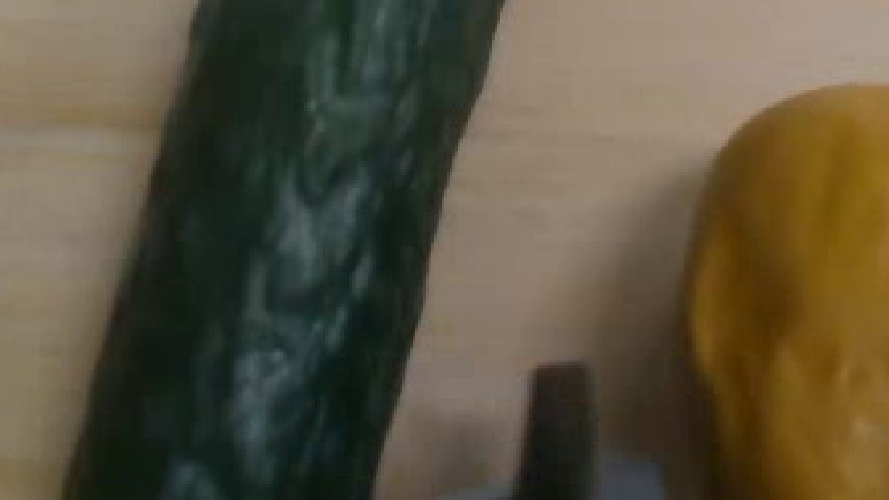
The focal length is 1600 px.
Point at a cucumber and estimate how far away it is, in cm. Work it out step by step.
Pixel: (324, 226)
Edge pixels: (157, 159), (436, 234)
Size in the image = sqrt((436 - 157)^2 + (234 - 159)^2) = 289 px
True size: about 3.8 cm
Distance from the camera = focal length * true size / size in the image = 1600 * 3.8 / 289 = 21.0 cm
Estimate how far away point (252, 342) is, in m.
0.195
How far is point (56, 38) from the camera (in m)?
0.250
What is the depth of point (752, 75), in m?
0.250
